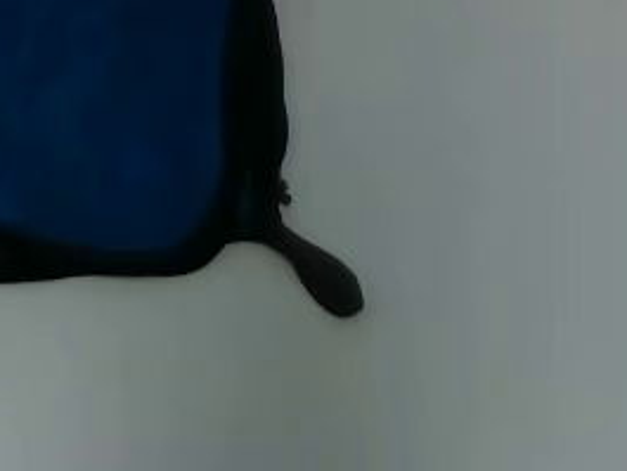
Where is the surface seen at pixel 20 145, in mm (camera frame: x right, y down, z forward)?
(-94, -29, 460)

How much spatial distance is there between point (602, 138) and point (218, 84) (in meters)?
0.14

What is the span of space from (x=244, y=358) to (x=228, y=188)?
56mm

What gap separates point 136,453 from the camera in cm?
45.2

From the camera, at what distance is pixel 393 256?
0.48m

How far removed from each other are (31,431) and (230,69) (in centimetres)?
13.6

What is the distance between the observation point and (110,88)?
47.1 centimetres

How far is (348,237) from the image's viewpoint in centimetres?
48.4

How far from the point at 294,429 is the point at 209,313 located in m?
0.05

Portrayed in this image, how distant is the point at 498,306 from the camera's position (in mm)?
486

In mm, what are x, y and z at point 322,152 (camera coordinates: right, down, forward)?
(3, -28, 491)

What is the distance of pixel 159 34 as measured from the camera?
479 mm

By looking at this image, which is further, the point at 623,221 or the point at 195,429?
the point at 623,221

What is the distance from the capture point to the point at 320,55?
0.50m

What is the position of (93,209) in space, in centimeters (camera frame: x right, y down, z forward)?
(-7.0, -0.9, 45.9)

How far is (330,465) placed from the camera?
0.46 metres

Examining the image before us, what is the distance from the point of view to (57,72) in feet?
1.54

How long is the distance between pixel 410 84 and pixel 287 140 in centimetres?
4.9
